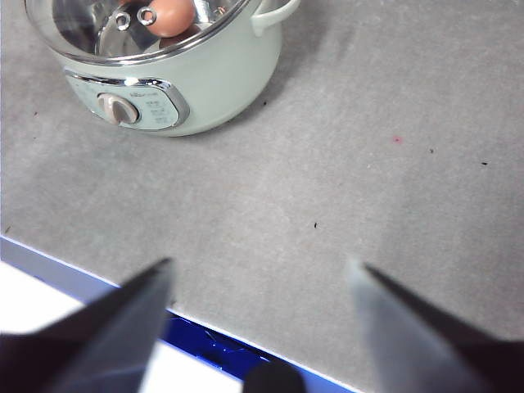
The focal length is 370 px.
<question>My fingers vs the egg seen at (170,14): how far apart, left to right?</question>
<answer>Left: 10.0 centimeters.</answer>
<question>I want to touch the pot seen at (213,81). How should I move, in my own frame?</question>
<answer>Left: 5.2 centimeters, up: 4.6 centimeters, forward: 25.6 centimeters.</answer>
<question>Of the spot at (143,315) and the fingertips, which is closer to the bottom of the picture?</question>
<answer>The spot at (143,315).</answer>
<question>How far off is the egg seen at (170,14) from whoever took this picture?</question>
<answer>38.3 centimeters.</answer>
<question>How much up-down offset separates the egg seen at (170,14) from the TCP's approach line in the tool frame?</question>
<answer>Up: 10.8 centimeters.</answer>
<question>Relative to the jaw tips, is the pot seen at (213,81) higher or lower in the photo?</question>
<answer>Higher.</answer>
